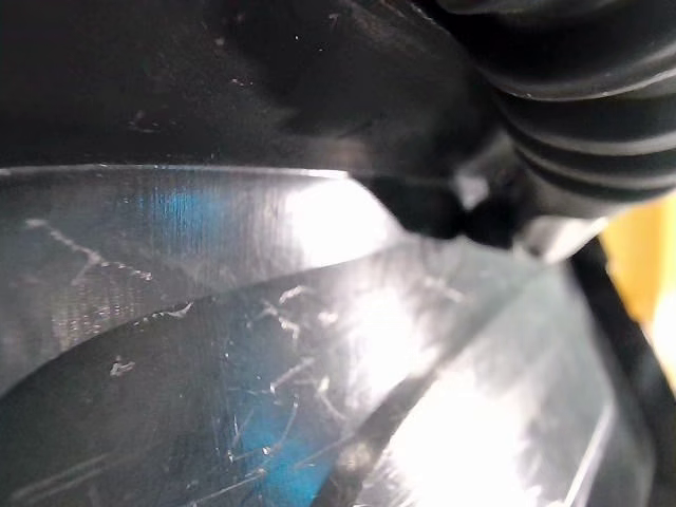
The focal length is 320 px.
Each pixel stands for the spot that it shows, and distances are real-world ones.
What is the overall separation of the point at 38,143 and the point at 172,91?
0.083 ft

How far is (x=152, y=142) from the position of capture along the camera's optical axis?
64 millimetres

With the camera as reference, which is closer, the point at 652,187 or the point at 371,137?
the point at 652,187

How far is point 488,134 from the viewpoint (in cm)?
9.2

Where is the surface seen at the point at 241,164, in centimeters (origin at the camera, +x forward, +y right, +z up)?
(7.6, -2.5, 2.3)

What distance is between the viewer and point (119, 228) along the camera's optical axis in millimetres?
62

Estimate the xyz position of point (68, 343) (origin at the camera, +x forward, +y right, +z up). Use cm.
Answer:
(5.5, -4.8, -1.4)

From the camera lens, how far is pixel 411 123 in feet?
0.262

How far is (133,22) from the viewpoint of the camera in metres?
0.045

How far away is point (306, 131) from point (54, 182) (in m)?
0.049

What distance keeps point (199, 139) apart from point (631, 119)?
3.04 inches

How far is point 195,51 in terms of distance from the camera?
5.0cm

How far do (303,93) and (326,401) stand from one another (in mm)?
68

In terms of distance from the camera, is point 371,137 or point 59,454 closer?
point 59,454

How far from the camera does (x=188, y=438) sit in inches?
2.42

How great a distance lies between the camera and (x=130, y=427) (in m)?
0.057

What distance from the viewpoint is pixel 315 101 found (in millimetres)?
66

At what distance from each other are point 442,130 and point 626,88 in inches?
1.85

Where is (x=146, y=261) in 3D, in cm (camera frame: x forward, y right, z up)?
(6.4, -4.0, 0.0)

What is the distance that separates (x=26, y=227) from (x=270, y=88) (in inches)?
1.95

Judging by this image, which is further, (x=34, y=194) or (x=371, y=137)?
(x=371, y=137)
